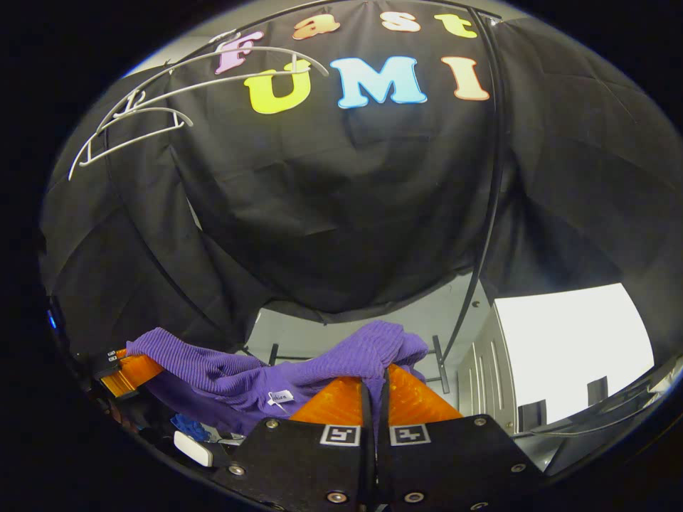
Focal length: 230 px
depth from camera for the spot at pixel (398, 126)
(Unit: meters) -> approximately 0.685m
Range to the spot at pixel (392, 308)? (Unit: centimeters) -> approximately 105.0cm
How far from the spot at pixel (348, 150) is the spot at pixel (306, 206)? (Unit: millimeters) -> approximately 289mm
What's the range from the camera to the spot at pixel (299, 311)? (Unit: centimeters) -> approximately 114.8cm
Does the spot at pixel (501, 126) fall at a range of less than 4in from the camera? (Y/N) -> N
